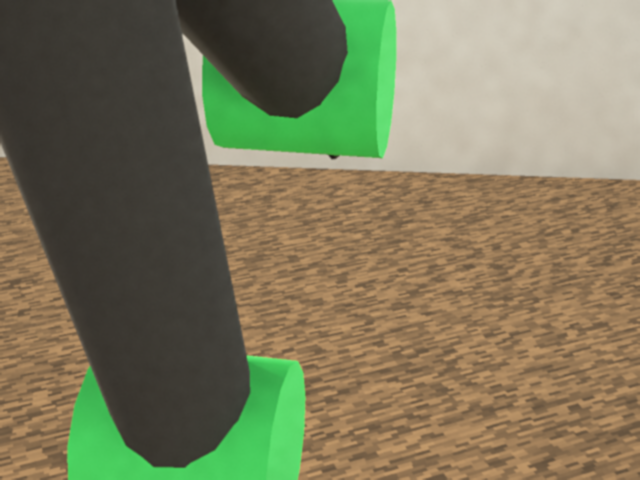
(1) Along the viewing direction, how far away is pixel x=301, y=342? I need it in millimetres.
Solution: Roughly 2483 mm from the viewpoint.
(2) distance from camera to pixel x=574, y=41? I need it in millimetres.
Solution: Maybe 3311 mm.
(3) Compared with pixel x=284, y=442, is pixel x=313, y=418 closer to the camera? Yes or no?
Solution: No.
